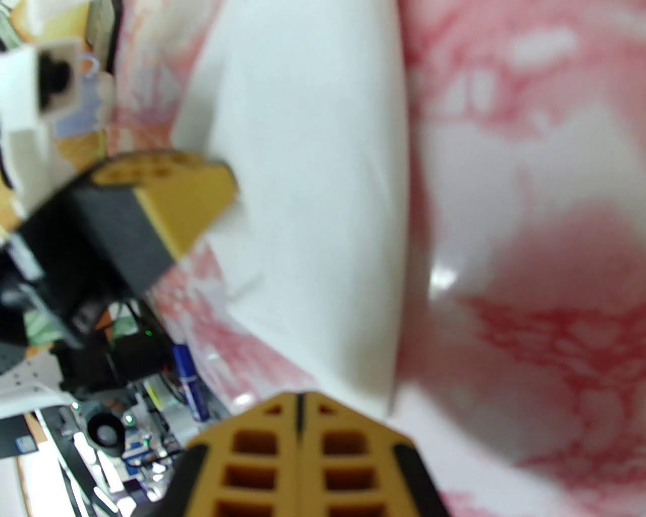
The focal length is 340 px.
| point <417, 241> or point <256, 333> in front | point <417, 241> |
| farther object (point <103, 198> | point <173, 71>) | point <173, 71> |
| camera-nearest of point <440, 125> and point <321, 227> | point <440, 125> |
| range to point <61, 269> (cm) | 11.4 |
